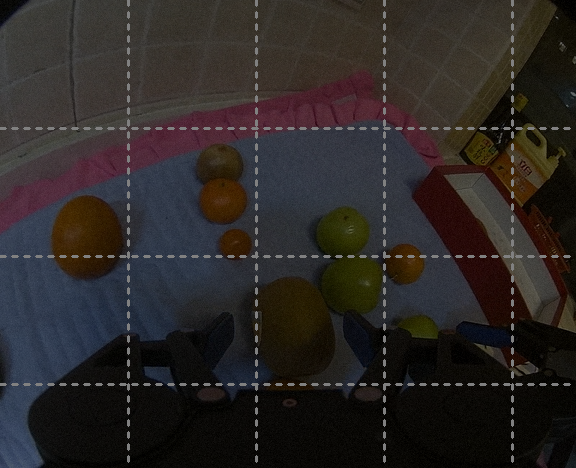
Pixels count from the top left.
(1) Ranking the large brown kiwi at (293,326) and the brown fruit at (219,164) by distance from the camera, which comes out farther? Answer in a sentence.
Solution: Comparing the brown fruit at (219,164) and the large brown kiwi at (293,326), the more distant object is the brown fruit.
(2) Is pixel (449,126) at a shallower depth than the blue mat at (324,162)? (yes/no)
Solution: No
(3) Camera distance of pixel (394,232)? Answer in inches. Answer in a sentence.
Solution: The depth of pixel (394,232) is 12.0 in.
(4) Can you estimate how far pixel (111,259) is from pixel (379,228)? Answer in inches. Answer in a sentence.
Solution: The direct distance between pixel (379,228) and pixel (111,259) works out to 10.6 in.
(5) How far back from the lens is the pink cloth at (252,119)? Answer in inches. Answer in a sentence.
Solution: From the look of it, the pink cloth at (252,119) is 12.8 in from the camera.
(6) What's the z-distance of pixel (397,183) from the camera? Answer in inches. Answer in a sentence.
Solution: The picture puts pixel (397,183) at a depth of 14.7 in.
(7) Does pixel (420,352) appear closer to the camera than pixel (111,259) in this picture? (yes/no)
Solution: Yes
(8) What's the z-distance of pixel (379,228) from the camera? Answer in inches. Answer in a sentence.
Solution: From the lens, pixel (379,228) is about 11.8 in away.
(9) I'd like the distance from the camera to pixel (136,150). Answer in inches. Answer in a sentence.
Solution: The camera is separated from pixel (136,150) by 9.6 in.
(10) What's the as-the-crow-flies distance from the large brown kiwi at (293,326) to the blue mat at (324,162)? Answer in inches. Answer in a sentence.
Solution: A straight line from the large brown kiwi at (293,326) to the blue mat at (324,162) would be 10.0 in long.
